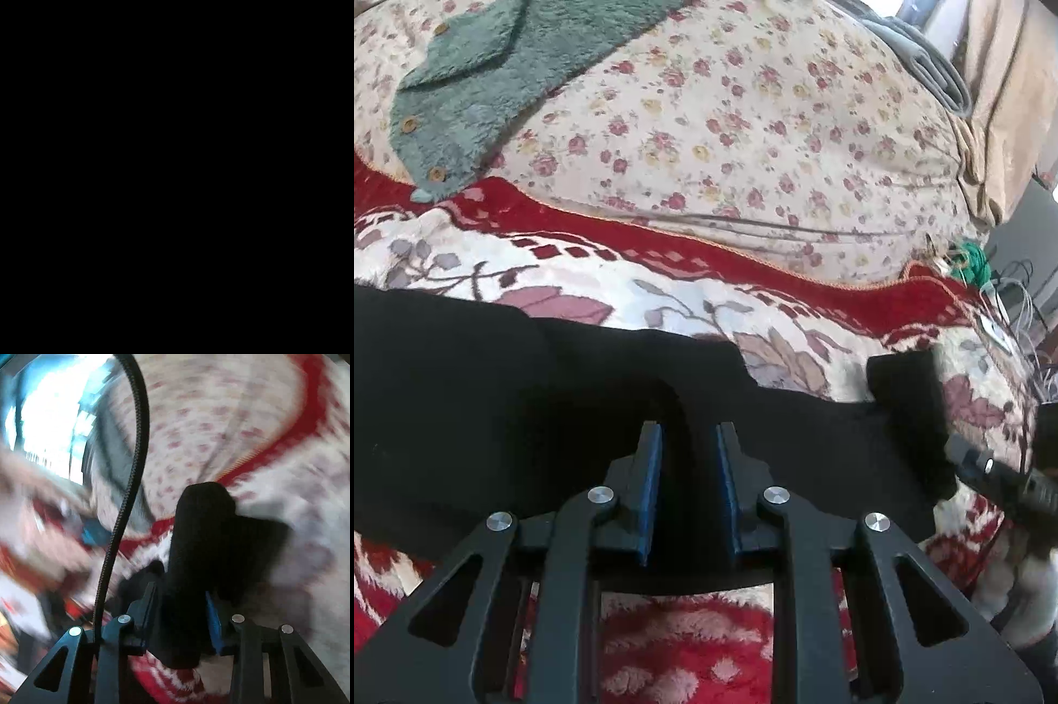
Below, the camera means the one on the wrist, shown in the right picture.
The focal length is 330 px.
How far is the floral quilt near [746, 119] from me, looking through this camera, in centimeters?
41.8 cm
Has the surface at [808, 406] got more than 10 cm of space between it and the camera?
Yes
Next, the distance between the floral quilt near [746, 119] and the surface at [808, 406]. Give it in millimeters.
438 mm
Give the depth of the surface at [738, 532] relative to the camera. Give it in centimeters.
7.1 cm
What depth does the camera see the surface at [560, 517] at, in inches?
2.6 in
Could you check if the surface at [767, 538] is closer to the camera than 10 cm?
Yes
